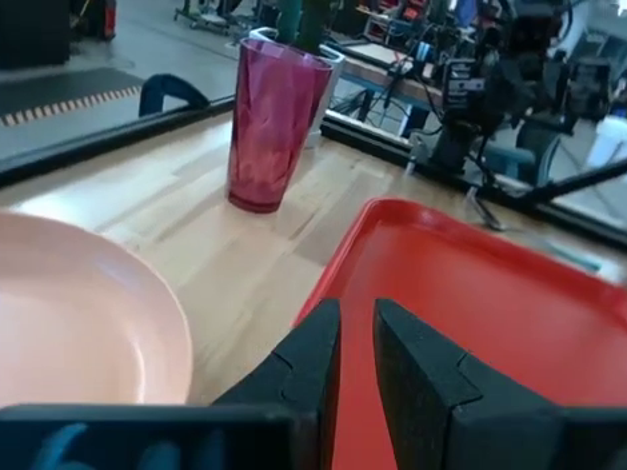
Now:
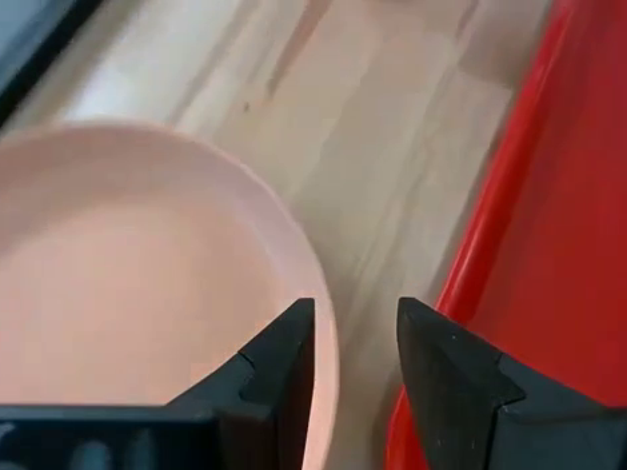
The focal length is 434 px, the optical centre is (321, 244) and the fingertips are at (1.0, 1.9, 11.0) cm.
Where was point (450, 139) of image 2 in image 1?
[286, 285]
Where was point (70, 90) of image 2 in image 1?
[8, 203]
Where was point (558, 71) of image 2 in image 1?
[353, 253]
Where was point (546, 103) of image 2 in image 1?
[348, 268]
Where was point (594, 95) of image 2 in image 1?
[376, 277]
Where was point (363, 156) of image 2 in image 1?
[222, 286]
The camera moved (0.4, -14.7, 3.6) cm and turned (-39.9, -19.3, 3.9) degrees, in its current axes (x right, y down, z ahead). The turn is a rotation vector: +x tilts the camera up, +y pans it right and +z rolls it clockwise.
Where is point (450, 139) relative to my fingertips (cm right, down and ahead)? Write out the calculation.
Same point in image 1: (286, 285)
Lens distortion: small
With the camera's turn undone = (286, 285) rotated by (39.9, 19.3, -3.9) degrees = (441, -66)
Disparity in y = -66 - 139 = -205 px
Pixels from centre = -66 - 244 = -310 px
Depth = (focal length × move down - pixels from centre × move ahead) / disparity = (434 × (-14.7) - (-310) × 3.6) / (-205) = (-6379.8 - (-1116)) / (-205) = -5263.8 / (-205) = 25.7 cm
Right of the camera = (x - centre x) × depth / focal length = (450 - 321) × 25.7 / 434 = 7.6 cm
Down from the camera = (y - centre y) × depth / focal length = (139 - 244) × 25.7 / 434 = -6.2 cm
From the fingertips = (right, down, depth) - fingertips = (7.6, -6.2, 25.7) - (1.0, 1.9, 11.0) = (6.6, -8.1, 14.7) cm
Is that point where the fingertips would close? no
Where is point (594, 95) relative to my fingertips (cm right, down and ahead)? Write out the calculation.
Same point in image 1: (376, 277)
Lens distortion: small
With the camera's turn undone = (376, 277) rotated by (39.9, 19.3, -3.9) degrees = (570, -102)
Disparity in y = -102 - 95 = -197 px
Pixels from centre = -102 - 244 = -346 px
Depth = (focal length × move down - pixels from centre × move ahead) / disparity = (434 × (-14.7) - (-346) × 3.6) / (-197) = (-6379.8 - (-1245.6)) / (-197) = -5134.2 / (-197) = 26.1 cm
Right of the camera ≈ 16.7 cm
Down from the camera ≈ -9.0 cm
From the fingertips = (right, down, depth) - fingertips = (16.7, -9.0, 26.1) - (1.0, 1.9, 11.0) = (15.7, -10.9, 15.1) cm
Is that point where the fingertips would close? no
